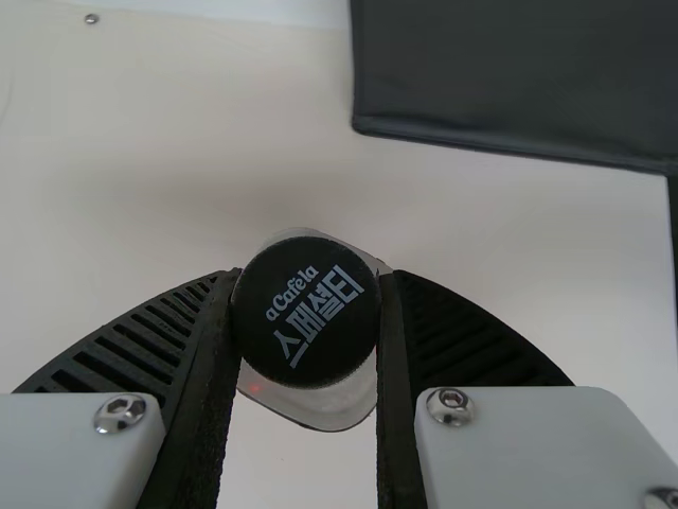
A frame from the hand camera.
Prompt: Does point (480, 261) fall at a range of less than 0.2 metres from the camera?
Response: no

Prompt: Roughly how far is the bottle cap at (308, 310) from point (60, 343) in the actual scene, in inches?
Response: Close to 13.2 inches.

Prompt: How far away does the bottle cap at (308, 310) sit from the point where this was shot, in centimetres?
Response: The depth is 10.1 centimetres.

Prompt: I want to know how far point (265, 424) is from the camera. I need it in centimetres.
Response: Looks like 31.5 centimetres.

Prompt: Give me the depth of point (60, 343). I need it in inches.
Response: Looks like 13.5 inches.

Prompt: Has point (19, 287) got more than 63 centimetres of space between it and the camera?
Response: no

